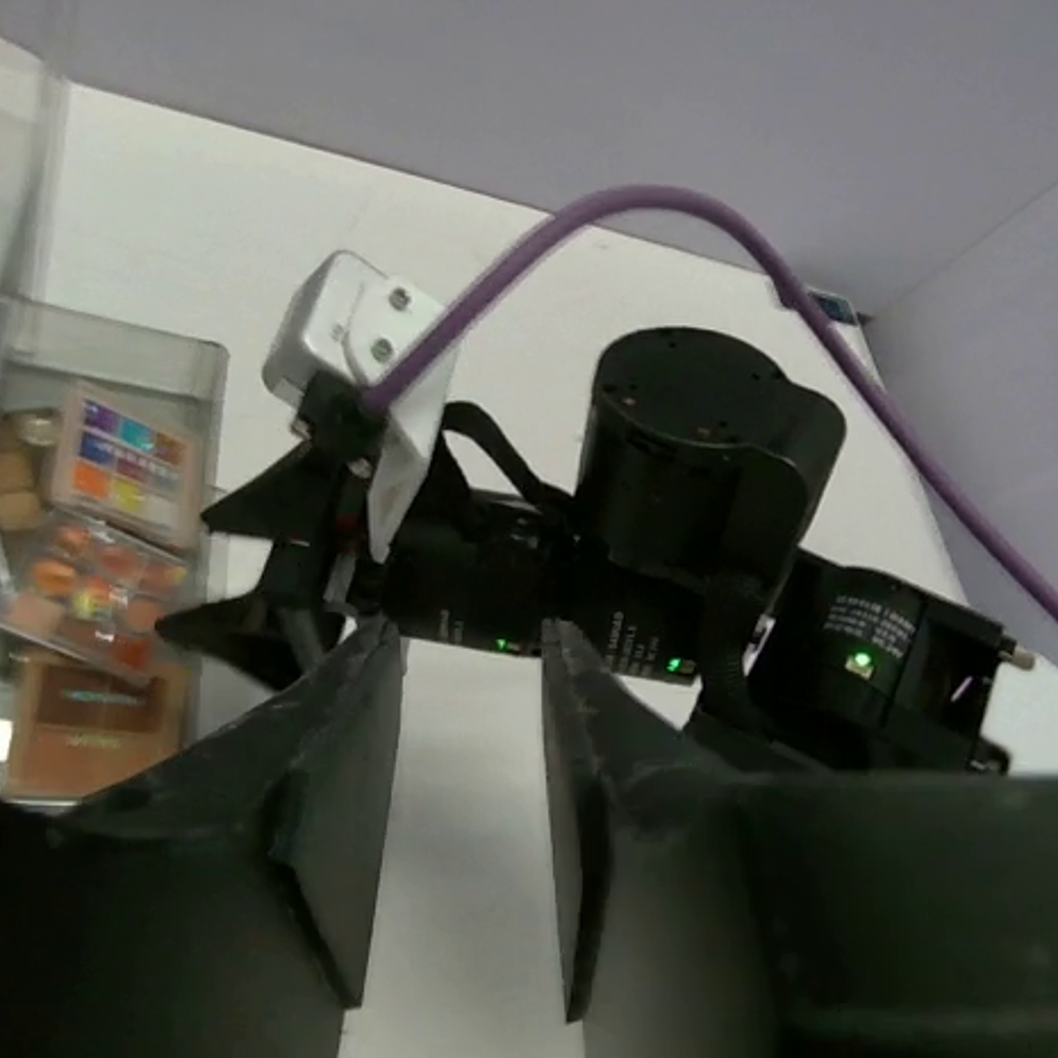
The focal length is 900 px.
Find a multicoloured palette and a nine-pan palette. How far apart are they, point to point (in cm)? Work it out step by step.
Multicoloured palette: pixel (126, 472), depth ≈ 43.9 cm
Nine-pan palette: pixel (92, 597), depth ≈ 40.2 cm
Offset in the image plane ≈ 5.9 cm
Depth offset = 43.9 - 40.2 = 3.7 cm
Total distance = sqrt(offset in the image plane^2 + depth offset^2) = sqrt(5.9^2 + 3.7^2) = 7.0 cm
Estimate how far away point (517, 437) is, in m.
0.620
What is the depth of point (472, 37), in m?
0.585
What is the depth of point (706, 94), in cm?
65.7
